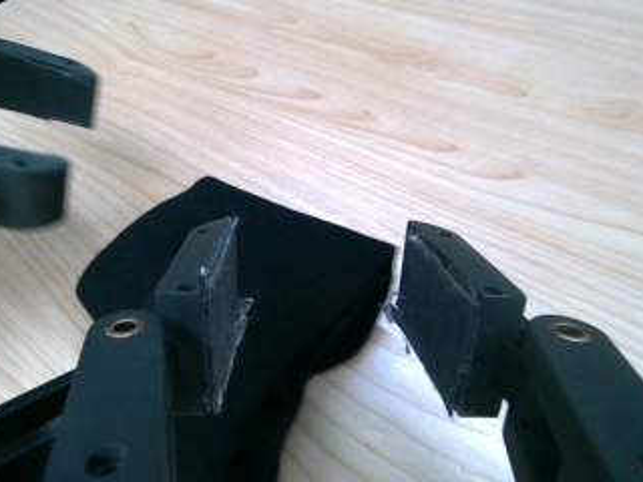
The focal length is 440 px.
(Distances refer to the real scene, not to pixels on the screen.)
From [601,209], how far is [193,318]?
189mm

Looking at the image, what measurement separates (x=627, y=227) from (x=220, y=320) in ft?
0.597

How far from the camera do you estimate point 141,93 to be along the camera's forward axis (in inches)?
10.79

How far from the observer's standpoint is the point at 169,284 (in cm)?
7.5

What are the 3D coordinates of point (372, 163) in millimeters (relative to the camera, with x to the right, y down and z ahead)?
(25, -39, 222)

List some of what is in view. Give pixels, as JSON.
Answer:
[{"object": "cloth", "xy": [302, 272]}]

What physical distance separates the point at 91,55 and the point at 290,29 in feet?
0.489

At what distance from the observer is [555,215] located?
196mm

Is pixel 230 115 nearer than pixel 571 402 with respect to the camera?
No

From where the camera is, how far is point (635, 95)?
0.238 m

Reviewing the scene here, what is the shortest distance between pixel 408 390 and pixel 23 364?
0.153 metres

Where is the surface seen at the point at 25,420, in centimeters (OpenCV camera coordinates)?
(-4.4, 2.7, 6.1)

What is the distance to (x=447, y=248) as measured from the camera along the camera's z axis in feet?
0.302

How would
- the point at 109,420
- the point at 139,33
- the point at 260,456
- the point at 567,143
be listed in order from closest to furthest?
the point at 109,420 < the point at 260,456 < the point at 567,143 < the point at 139,33

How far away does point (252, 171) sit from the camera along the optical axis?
0.225 meters

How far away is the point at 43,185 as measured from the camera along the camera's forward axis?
0.330 ft

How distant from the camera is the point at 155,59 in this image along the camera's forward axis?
29.8 cm
